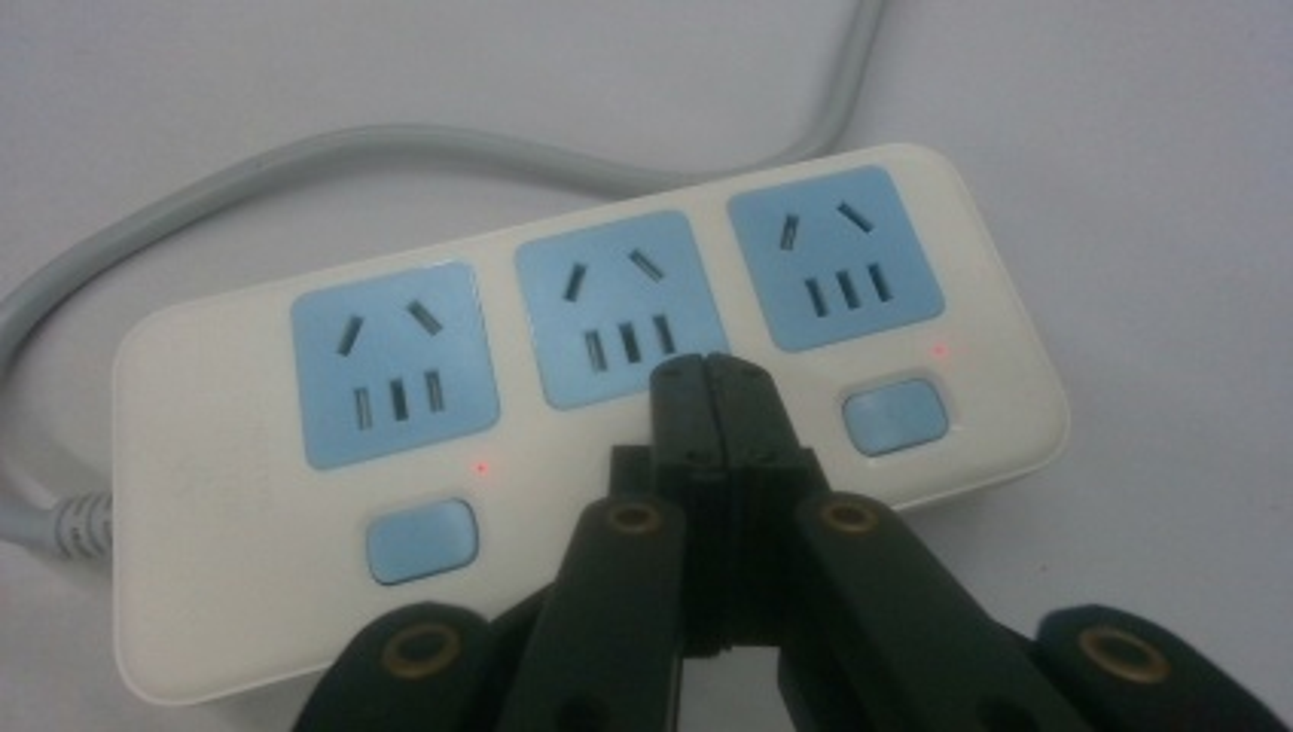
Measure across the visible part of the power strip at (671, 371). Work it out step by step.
True size ≈ 16.3 cm
Edge pixels: (116, 523), (1007, 280)
Size in pixels = √((1007 - 116)² + (523 - 280)²) = 924 px
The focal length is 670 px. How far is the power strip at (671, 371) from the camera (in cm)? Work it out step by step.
Distance = focal length × true size / size in pixels = 670 × 16.3 / 924 = 11.8 cm
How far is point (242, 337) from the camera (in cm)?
12.0
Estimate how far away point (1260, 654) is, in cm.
13.2
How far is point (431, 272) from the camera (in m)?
0.124
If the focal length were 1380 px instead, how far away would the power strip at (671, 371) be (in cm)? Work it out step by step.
Distance = focal length × true size / size in pixels = 1380 × 16.3 / 924 = 24.3 cm
